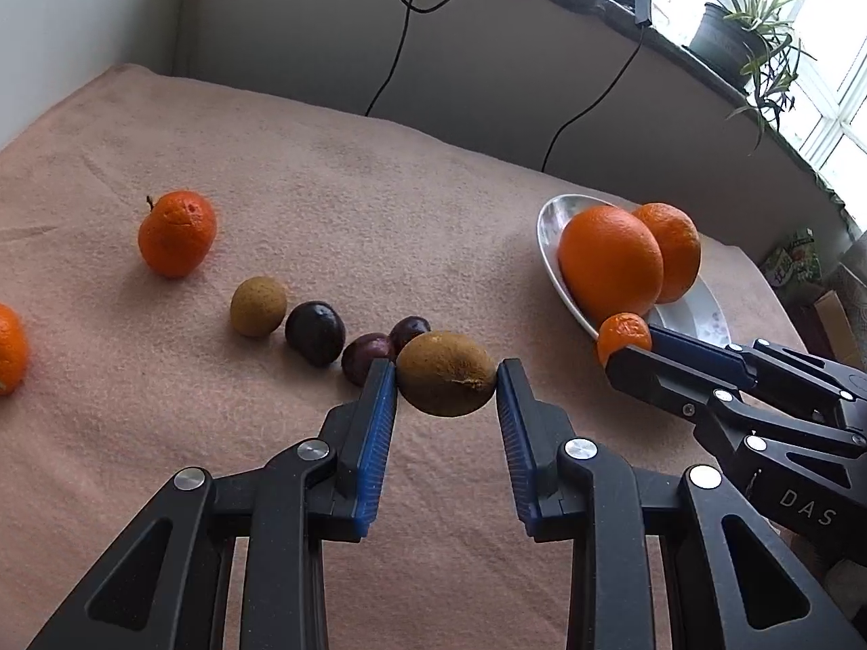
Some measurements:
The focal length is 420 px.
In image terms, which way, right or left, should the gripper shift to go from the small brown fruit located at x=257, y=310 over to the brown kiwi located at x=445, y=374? right
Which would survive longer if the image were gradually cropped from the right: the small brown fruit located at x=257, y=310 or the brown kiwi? the small brown fruit
